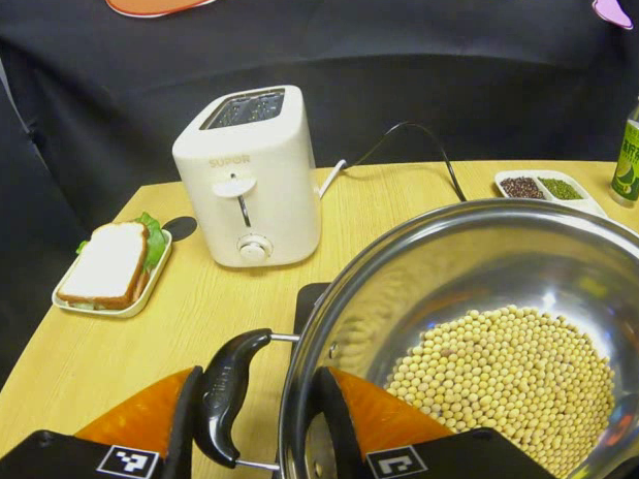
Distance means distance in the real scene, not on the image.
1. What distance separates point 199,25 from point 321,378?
The Euclidean distance from point 199,25 to point 321,378 measures 0.552m.
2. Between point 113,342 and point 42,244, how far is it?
The direct distance between point 42,244 and point 113,342 works out to 0.428m.
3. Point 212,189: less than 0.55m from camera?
Yes.
